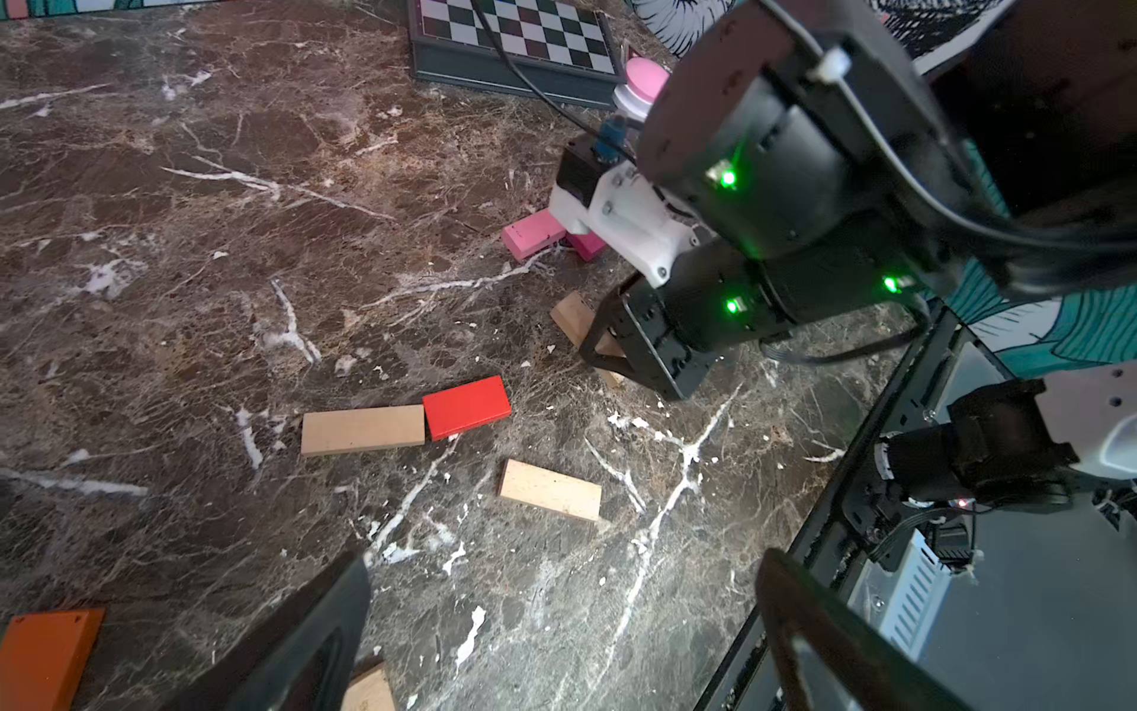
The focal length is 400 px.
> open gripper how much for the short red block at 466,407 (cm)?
Roughly 3.1 centimeters
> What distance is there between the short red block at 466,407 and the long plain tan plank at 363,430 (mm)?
Roughly 70 millimeters
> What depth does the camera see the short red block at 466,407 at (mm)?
Roughly 295 millimeters
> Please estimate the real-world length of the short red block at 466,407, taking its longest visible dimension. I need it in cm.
Roughly 6.1 centimeters
